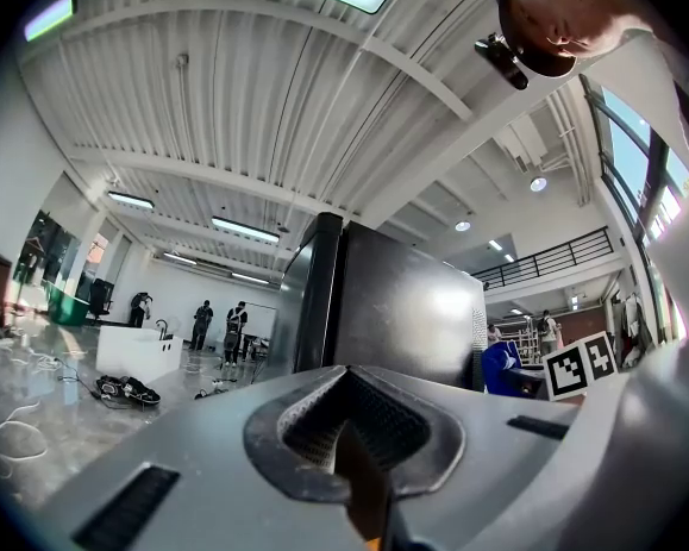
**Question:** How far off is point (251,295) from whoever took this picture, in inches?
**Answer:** 180.3 in

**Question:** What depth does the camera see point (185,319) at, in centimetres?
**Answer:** 395.1 cm

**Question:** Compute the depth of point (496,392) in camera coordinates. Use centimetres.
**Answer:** 24.0 cm

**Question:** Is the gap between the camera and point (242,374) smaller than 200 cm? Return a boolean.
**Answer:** False

